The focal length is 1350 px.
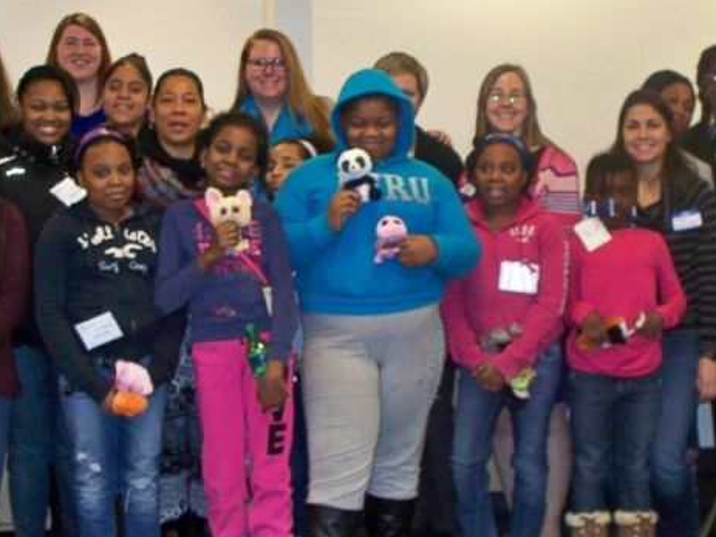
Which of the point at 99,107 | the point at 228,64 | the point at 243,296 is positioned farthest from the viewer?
the point at 228,64

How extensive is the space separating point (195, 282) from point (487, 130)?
4.27ft

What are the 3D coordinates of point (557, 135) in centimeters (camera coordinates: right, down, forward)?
(94, -63, 634)

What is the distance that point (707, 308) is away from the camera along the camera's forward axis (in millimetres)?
4196

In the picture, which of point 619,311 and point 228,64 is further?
point 228,64

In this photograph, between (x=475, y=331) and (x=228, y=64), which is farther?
(x=228, y=64)

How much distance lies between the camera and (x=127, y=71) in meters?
4.22

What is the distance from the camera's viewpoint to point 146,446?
383 cm

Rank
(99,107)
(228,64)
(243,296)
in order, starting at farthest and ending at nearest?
(228,64)
(99,107)
(243,296)

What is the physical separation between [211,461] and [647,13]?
3561mm

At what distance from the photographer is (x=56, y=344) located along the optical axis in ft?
12.1

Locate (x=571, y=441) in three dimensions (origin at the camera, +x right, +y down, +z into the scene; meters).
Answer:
(0.67, 0.54, 4.27)

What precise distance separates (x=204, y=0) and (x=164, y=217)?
2.61m

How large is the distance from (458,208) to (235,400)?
0.83 meters

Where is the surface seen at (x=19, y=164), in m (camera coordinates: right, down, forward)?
(-1.01, -0.31, 4.00)

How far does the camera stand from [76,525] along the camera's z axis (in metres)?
4.02

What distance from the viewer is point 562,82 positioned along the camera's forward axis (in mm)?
6311

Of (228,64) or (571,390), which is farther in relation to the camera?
(228,64)

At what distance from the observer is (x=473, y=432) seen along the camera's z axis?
4.06 metres

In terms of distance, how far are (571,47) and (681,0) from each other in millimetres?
576

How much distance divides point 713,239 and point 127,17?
10.1ft

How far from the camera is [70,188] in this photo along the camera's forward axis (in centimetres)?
382

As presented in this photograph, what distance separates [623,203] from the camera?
418 cm
